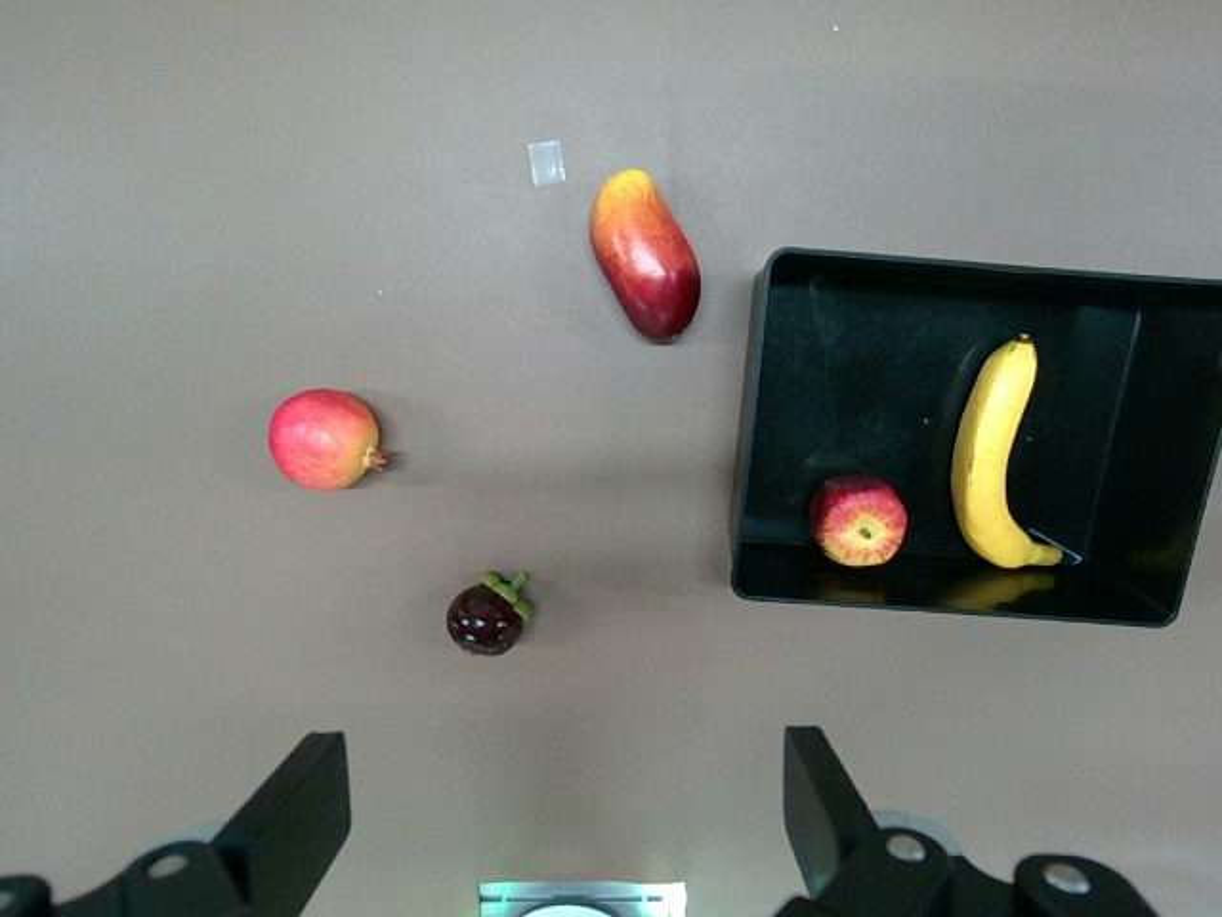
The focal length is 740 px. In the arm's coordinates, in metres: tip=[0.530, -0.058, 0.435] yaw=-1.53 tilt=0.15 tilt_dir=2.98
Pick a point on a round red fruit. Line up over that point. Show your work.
Round red fruit: pixel (325, 436)
Where the gripper would land: (621, 413)
Gap right in the picture ≈ -0.213 m
Gap up in the picture ≈ -0.002 m
Picture right, in the arm's axes = (cos(yaw), sin(yaw)) = (cos(-1.53), sin(-1.53)) = (0.041, -0.999)
Picture up, in the arm's axes = (-sin(yaw), cos(yaw)) = (0.999, 0.041)
Move = gap right × picture right + gap up × picture up = -0.213 × (0.041, -0.999) + (-0.002) × (0.999, 0.041) = (-0.011, 0.213) m
New position = tip + move = (0.530, -0.058) + (-0.011, 0.213) = (0.519, 0.155) m
Length of the move = √((-0.011)² + 0.213²) = 0.213 m
Already lined up (within 0.02 m)? 0.213 ≥ 0.02, so no
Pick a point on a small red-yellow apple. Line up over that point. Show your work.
Small red-yellow apple: pixel (858, 518)
Where the gripper would land: (621, 413)
Gap right in the picture ≈ 0.177 m
Gap up in the picture ≈ -0.071 m
Picture right, in the arm's axes = (cos(yaw), sin(yaw)) = (cos(-1.53), sin(-1.53)) = (0.041, -0.999)
Picture up, in the arm's axes = (-sin(yaw), cos(yaw)) = (0.999, 0.041)
Move = gap right × picture right + gap up × picture up = 0.177 × (0.041, -0.999) + (-0.071) × (0.999, 0.041) = (-0.064, -0.180) m
New position = tip + move = (0.530, -0.058) + (-0.064, -0.180) = (0.466, -0.238) m
Length of the move = √((-0.064)² + (-0.180)²) = 0.191 m
Already lined up (within 0.02 m)? 0.191 ≥ 0.02, so no
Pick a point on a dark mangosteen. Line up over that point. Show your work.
Dark mangosteen: pixel (484, 616)
Where the gripper would land: (621, 413)
Gap right in the picture ≈ -0.109 m
Gap up in the picture ≈ -0.152 m
Picture right, in the arm's axes = (cos(yaw), sin(yaw)) = (cos(-1.53), sin(-1.53)) = (0.041, -0.999)
Picture up, in the arm's axes = (-sin(yaw), cos(yaw)) = (0.999, 0.041)
Move = gap right × picture right + gap up × picture up = -0.109 × (0.041, -0.999) + (-0.152) × (0.999, 0.041) = (-0.156, 0.103) m
New position = tip + move = (0.530, -0.058) + (-0.156, 0.103) = (0.374, 0.045) m
Length of the move = √((-0.156)² + 0.103²) = 0.187 m
Already lined up (within 0.02 m)? 0.187 ≥ 0.02, so no
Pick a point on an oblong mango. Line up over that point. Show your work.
Oblong mango: pixel (648, 255)
Where the gripper would land: (621, 413)
Gap right in the picture ≈ 0.023 m
Gap up in the picture ≈ 0.120 m
Picture right, in the arm's axes = (cos(yaw), sin(yaw)) = (cos(-1.53), sin(-1.53)) = (0.041, -0.999)
Picture up, in the arm's axes = (-sin(yaw), cos(yaw)) = (0.999, 0.041)
Move = gap right × picture right + gap up × picture up = 0.023 × (0.041, -0.999) + 0.120 × (0.999, 0.041) = (0.121, -0.018) m
New position = tip + move = (0.530, -0.058) + (0.121, -0.018) = (0.651, -0.076) m
Length of the move = √(0.121² + (-0.018)²) = 0.122 m
Already lined up (within 0.02 m)? 0.122 ≥ 0.02, so no
